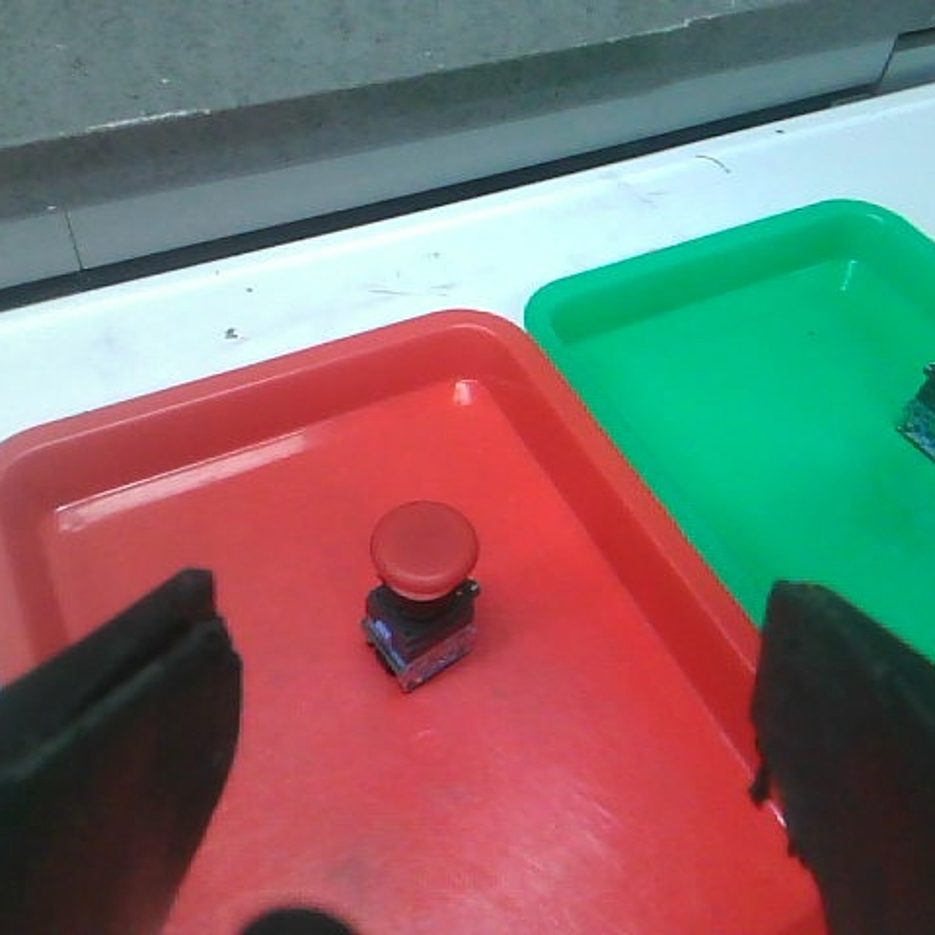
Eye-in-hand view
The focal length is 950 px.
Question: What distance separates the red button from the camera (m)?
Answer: 0.333 m

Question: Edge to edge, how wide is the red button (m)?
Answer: 0.037 m

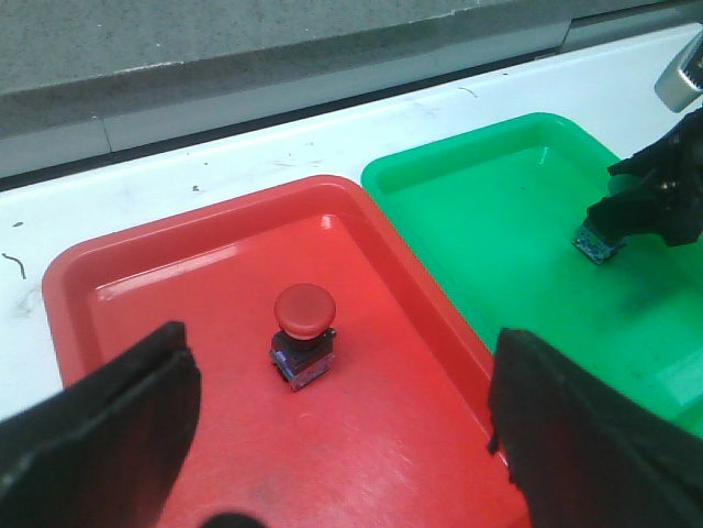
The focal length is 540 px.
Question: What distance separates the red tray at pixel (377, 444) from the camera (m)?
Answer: 0.356 m

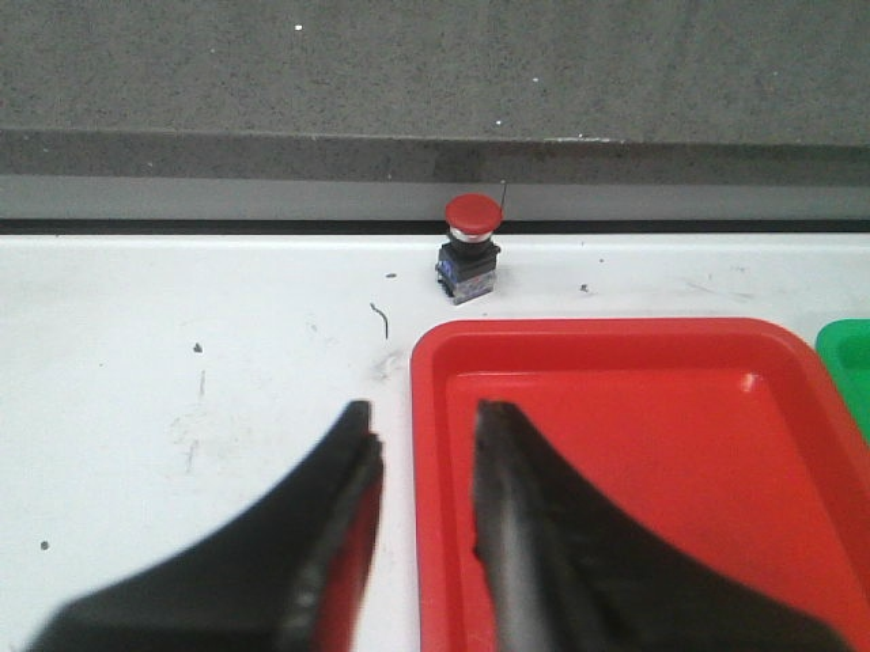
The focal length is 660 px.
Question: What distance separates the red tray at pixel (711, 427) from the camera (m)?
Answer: 0.423 m

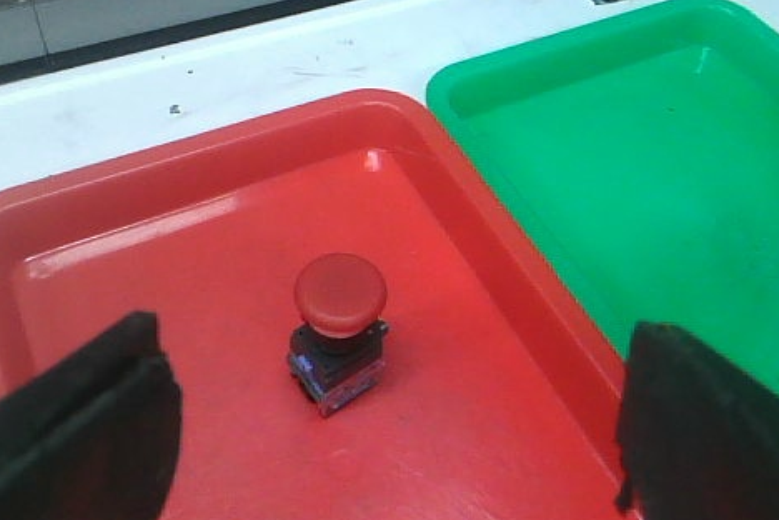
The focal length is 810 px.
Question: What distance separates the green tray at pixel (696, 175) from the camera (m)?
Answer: 0.505 m

